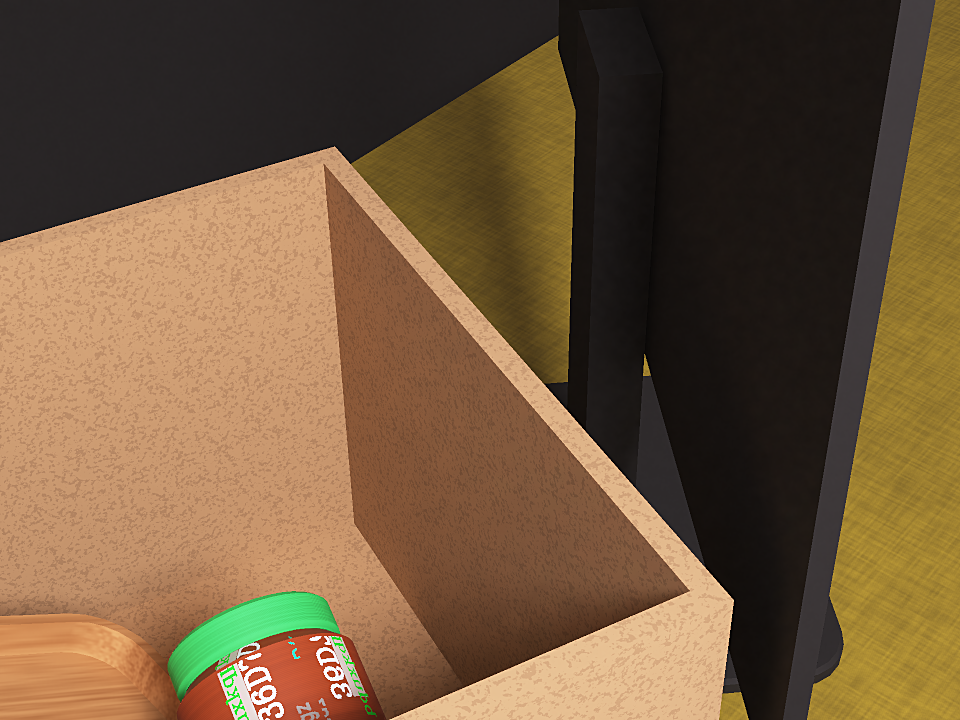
The distance from the monitor at x=738, y=284 to the jar at x=272, y=665 is 20 centimetres.
Seen from the camera, point x=549, y=379 lies at a depth of 94 centimetres.
The straight-line distance between point x=108, y=378 and point x=341, y=302 is 11 centimetres.
The monitor at x=738, y=284 is at a depth of 55 centimetres.
